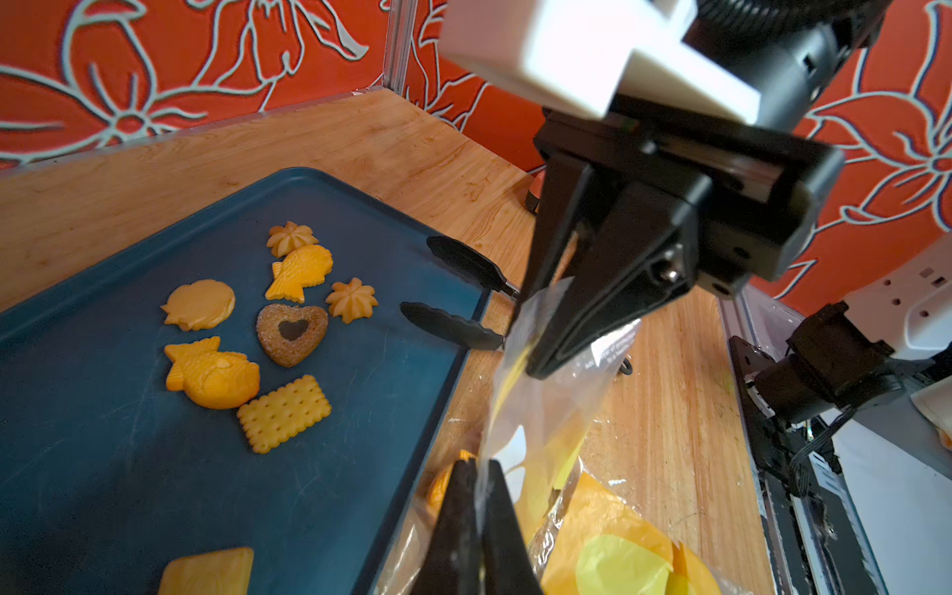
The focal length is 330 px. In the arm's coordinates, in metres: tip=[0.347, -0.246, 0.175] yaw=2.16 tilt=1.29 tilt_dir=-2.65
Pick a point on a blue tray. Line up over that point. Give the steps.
Blue tray: at (103, 464)
Spot straight below the gripper: (401, 572)
Gap right in the picture: about -0.169 m
Gap up in the picture: about 0.036 m
Picture right, in the arm's axes = (cos(yaw), sin(yaw)) = (cos(2.16), sin(2.16)) = (-0.556, 0.831)
Picture up, in the arm's axes = (-sin(yaw), cos(yaw)) = (-0.831, -0.556)
Move = gap right * picture right + gap up * picture up = -0.169 * (-0.556, 0.831) + 0.036 * (-0.831, -0.556) = (0.064, -0.160) m
Goal = tip + move = (0.347, -0.246) + (0.064, -0.160) = (0.411, -0.406) m
Distance to move = sqrt(0.064^2 + (-0.160)^2) = 0.172 m
Lined up already (within 0.02 m)? 0.172 >= 0.02, so no
